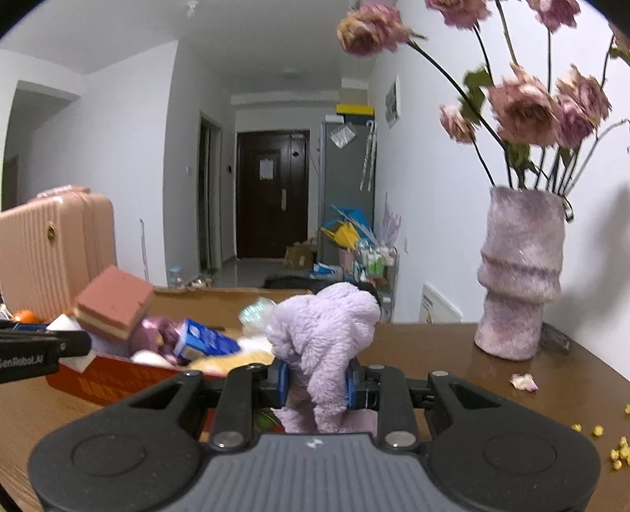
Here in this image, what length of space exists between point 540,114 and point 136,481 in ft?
1.014

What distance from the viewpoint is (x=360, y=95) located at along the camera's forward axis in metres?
3.047

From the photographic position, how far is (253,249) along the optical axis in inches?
186.69

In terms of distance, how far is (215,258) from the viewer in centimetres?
387.3

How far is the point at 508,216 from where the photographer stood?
0.317m

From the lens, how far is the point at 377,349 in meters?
0.403

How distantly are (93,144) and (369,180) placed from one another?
117.39 inches

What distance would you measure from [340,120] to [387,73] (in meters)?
0.778

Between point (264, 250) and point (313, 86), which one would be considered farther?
point (264, 250)

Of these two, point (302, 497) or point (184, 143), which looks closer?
point (302, 497)

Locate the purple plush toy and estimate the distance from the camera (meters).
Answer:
(325,343), 0.106 meters

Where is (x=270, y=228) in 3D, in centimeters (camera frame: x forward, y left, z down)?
(463.6, 73.0, -90.4)

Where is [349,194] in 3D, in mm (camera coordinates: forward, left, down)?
(2821, -332, -897)

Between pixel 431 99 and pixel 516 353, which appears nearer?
pixel 516 353

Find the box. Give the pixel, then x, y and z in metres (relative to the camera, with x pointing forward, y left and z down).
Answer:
[99,378], at (0.219, 0.213, 0.093)

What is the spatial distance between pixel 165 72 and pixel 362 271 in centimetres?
265.1

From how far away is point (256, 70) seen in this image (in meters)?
2.964

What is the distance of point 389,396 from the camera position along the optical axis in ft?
0.253

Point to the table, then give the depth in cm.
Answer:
[433, 355], 38.1 cm

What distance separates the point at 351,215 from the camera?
2476 millimetres

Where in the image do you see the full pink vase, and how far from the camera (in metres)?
[520,276], 0.314 metres
